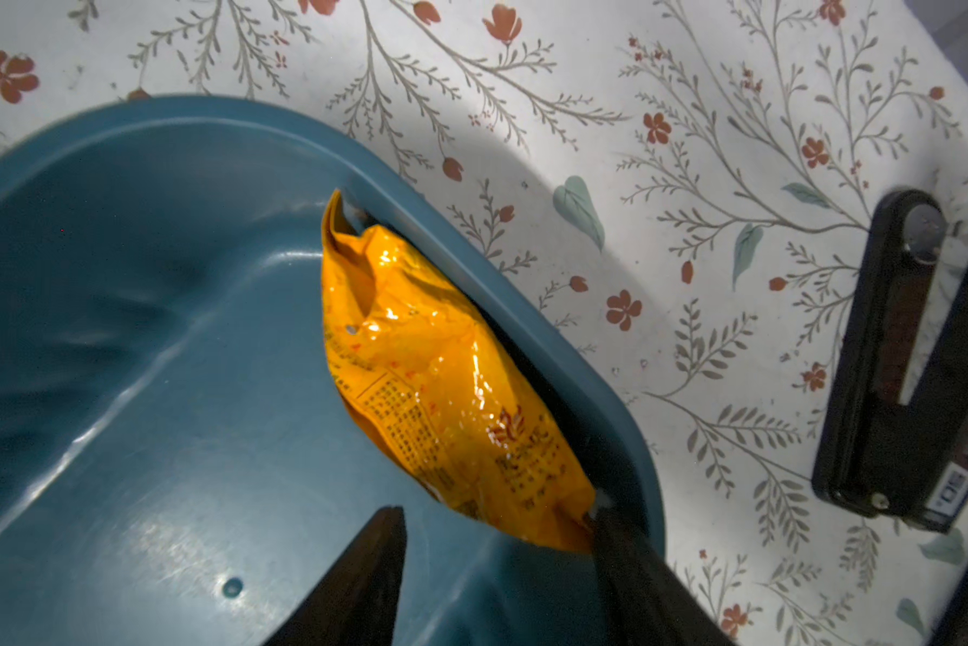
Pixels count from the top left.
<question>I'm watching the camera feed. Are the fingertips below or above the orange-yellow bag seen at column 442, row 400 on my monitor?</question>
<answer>In the image, the fingertips are below the orange-yellow bag seen at column 442, row 400.</answer>
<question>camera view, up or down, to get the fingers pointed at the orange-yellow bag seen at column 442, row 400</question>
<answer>Pointing the TCP at the orange-yellow bag means moving it in the image up.</answer>
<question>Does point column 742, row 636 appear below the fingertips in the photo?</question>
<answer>Yes.</answer>
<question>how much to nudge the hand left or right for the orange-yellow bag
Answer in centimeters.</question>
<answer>Laterally, the orange-yellow bag lies away from the gripper tips by 1.7 centimeters to the left.</answer>
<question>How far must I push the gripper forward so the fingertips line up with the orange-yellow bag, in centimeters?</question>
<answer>Along the gripper's pointing direction, the orange-yellow bag lies ahead of the fingertips by 1.4 centimeters.</answer>
